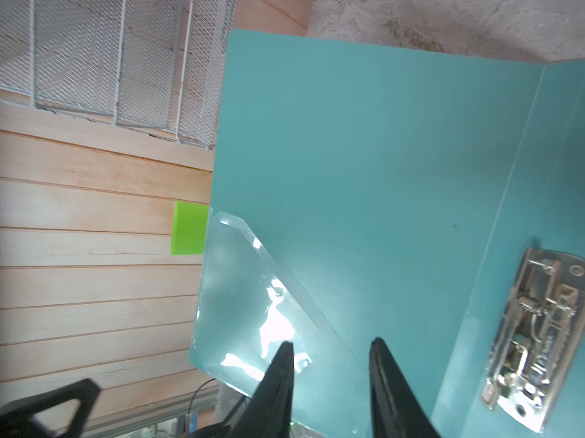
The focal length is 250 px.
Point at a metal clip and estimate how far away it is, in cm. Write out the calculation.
Pixel: (558, 283)
Opposite edges: (505, 410), (569, 254)
Apparent size = sqrt((569 - 505)^2 + (410 - 254)^2) = 169 px
Real size ≈ 9.9 cm
Depth = focal length * real size / apparent size = 250 * 9.9 / 169 = 14.6 cm
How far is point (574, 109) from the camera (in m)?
0.144
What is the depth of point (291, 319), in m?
0.197
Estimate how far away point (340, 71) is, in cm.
17.5
